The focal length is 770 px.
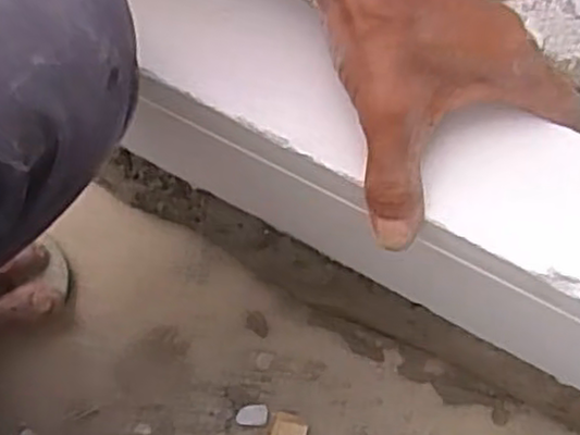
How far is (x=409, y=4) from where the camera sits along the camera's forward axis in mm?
330

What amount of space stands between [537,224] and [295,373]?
0.284m

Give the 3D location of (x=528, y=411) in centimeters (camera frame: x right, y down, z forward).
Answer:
(18.4, 15.0, 57.1)

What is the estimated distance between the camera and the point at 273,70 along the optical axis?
40.0 cm

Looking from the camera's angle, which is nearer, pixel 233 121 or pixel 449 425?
pixel 233 121

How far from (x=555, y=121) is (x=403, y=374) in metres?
0.275

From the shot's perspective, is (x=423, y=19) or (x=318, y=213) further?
(x=318, y=213)

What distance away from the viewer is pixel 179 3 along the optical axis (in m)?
0.412

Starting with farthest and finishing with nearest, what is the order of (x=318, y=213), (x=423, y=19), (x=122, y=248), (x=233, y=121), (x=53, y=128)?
1. (x=122, y=248)
2. (x=318, y=213)
3. (x=233, y=121)
4. (x=423, y=19)
5. (x=53, y=128)

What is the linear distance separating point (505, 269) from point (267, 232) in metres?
0.235

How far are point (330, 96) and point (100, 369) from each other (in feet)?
1.059

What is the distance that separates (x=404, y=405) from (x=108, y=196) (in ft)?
0.945

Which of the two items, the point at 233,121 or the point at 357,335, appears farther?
the point at 357,335

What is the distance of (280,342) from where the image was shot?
0.599 m

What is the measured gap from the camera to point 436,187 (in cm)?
36.5

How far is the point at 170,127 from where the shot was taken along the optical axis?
56.6cm

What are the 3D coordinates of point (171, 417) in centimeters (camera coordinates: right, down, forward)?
(-9.0, 15.3, 58.7)

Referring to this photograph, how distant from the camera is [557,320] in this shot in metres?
0.505

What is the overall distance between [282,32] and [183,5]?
5.2cm

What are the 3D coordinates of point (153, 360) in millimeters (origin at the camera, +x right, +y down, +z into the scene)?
(-104, 112, 602)

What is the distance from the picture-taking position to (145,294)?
620mm

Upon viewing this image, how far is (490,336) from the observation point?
21.00 inches

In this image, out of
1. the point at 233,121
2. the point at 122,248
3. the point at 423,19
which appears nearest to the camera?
the point at 423,19
